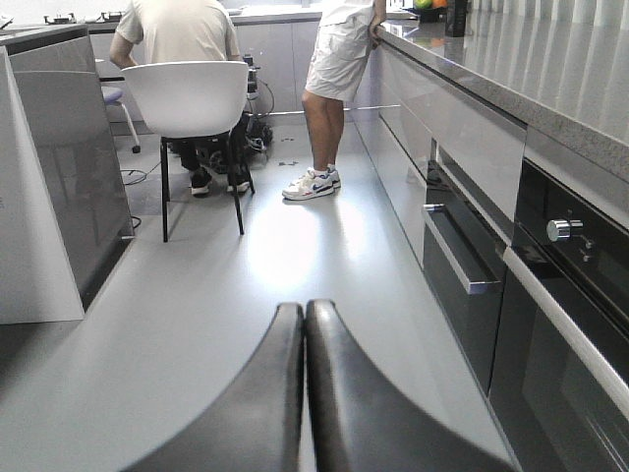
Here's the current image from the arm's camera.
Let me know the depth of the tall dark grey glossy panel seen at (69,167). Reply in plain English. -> Along the camera's viewing axis, the tall dark grey glossy panel seen at (69,167) is 171 cm out.
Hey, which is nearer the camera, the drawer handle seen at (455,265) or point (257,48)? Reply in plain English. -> Looking at the drawer handle seen at (455,265) and point (257,48), the camera sits closer to the drawer handle seen at (455,265).
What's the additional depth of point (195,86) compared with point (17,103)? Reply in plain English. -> Taking point (17,103) as the reference, point (195,86) is farther away by 60 cm.
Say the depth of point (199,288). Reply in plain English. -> The range from the camera to point (199,288) is 185 cm.
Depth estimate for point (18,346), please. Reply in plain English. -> From where the picture was taken, point (18,346) is about 162 cm away.
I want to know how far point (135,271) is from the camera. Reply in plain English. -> Relative to the camera, point (135,271) sits at a depth of 200 cm.
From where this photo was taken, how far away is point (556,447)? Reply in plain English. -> From where the picture was taken, point (556,447) is about 84 cm away.
